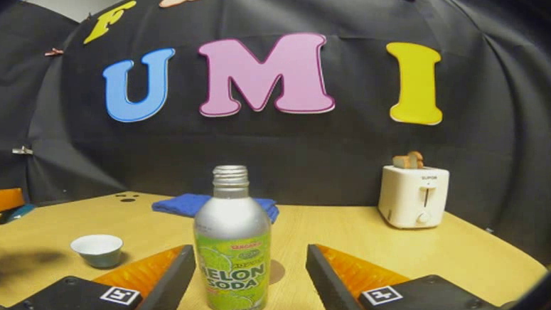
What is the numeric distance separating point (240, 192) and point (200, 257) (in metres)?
0.075

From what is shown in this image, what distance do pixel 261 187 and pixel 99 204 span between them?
56.8 cm

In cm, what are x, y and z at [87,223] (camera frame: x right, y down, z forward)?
(-51.1, 19.7, 37.7)

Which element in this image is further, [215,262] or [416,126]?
[416,126]

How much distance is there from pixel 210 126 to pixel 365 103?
17.60 inches

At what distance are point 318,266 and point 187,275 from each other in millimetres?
82

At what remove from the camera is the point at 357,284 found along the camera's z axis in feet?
0.270

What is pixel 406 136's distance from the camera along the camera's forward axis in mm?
537

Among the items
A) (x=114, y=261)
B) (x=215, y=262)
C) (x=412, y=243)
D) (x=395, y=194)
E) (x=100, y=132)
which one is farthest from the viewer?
(x=100, y=132)

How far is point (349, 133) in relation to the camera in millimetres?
564

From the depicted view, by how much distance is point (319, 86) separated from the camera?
0.545 m

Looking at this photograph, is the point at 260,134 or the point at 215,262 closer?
the point at 215,262

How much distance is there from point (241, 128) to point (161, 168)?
322 millimetres

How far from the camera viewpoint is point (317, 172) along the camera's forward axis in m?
0.599

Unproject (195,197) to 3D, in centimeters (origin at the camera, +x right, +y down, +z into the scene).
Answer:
(-24.7, 14.7, 62.8)

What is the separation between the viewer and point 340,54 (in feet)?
1.698

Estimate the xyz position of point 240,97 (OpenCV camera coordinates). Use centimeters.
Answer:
(-9.2, -18.2, 57.5)

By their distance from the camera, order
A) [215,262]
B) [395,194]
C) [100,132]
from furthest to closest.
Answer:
[100,132] → [395,194] → [215,262]

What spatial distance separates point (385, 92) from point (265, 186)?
477mm

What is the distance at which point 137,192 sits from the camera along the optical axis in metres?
0.686

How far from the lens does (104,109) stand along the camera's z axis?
570 millimetres

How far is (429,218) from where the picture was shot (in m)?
0.381
